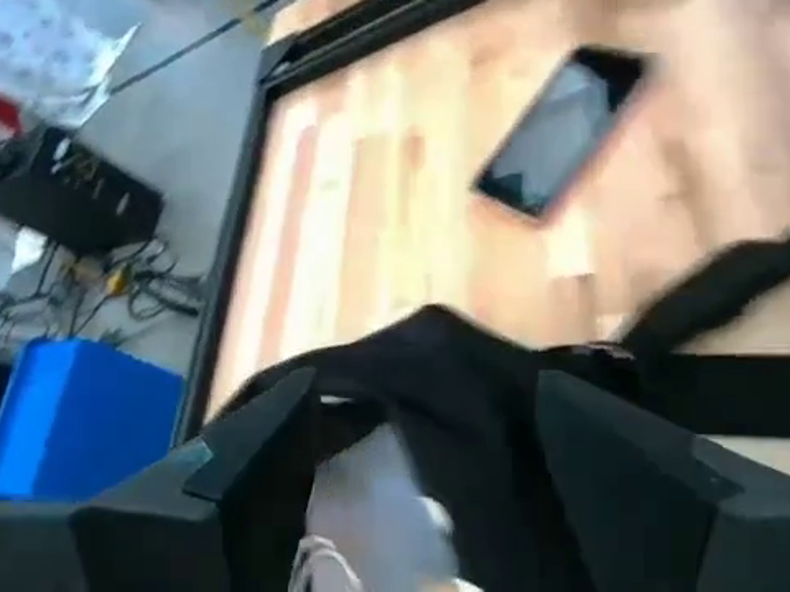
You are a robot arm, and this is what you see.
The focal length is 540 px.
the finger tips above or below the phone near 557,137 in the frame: below
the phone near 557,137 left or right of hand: right
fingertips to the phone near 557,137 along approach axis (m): 0.34
